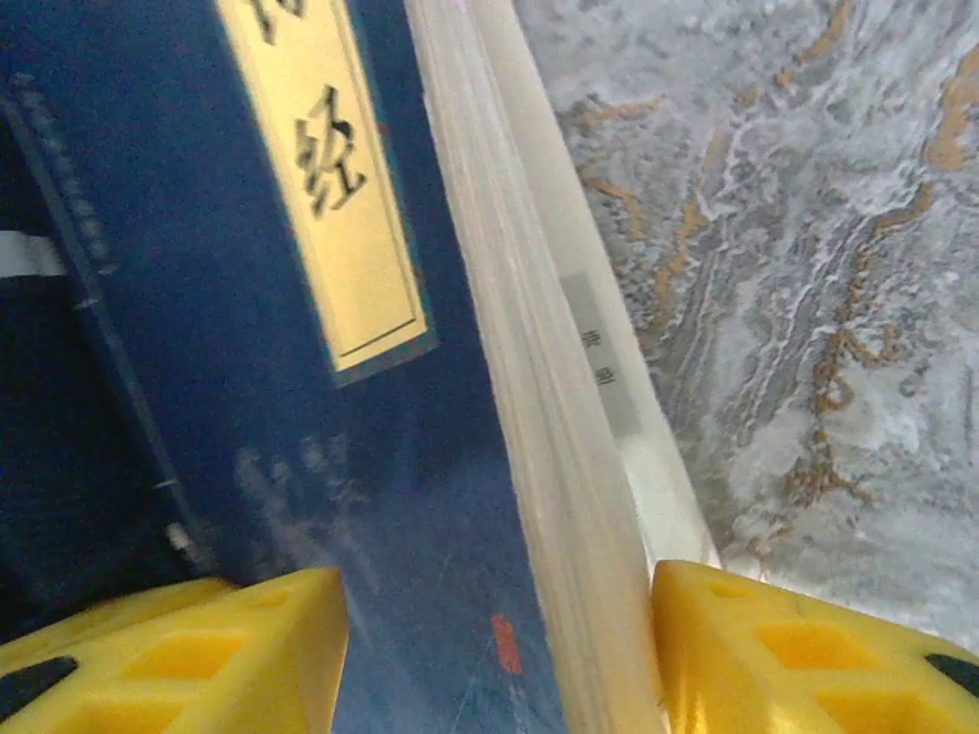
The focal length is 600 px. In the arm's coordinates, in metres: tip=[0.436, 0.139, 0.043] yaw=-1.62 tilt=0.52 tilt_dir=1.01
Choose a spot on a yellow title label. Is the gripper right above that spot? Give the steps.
Yellow title label: pixel (329, 201)
Going straight down, the gripper lands at: (526, 560)
Error right in the image ~ -0.034 m
Error up in the image ~ 0.061 m
Image right, in the arm's axes = (cos(yaw), sin(yaw)) = (cos(-1.62), sin(-1.62)) = (-0.049, -0.999)
Image up, in the arm's axes = (-sin(yaw), cos(yaw)) = (0.999, -0.049)
Move = error right * image right + error up * image up = -0.034 * (-0.049, -0.999) + 0.061 * (0.999, -0.049) = (0.063, 0.031) m
Target = tip + move = (0.436, 0.139) + (0.063, 0.031) = (0.499, 0.170) m
Distance to move = sqrt(0.063**2 + 0.031**2) = 0.070 m
Lined up (within 0.02 m)? 0.070 >= 0.02, so no
